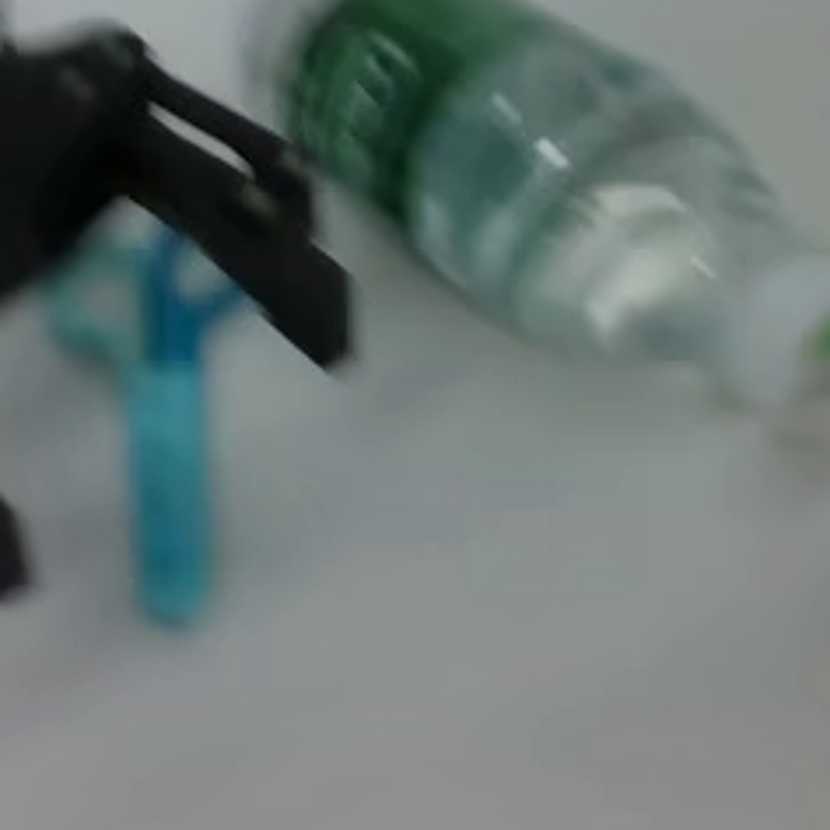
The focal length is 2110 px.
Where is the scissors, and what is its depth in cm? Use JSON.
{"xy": [162, 488], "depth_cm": 44.8}
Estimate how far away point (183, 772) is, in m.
0.399
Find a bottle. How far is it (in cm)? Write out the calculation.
Pixel: (565, 176)
Edges: (489, 318), (642, 63)
Apparent size = sqrt((642 - 489)^2 + (318 - 63)^2) = 297 px
Real size: about 6.1 cm
Depth = focal length * real size / apparent size = 2110 * 6.1 / 297 = 43.3 cm
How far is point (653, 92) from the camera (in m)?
0.426
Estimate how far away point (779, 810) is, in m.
0.356
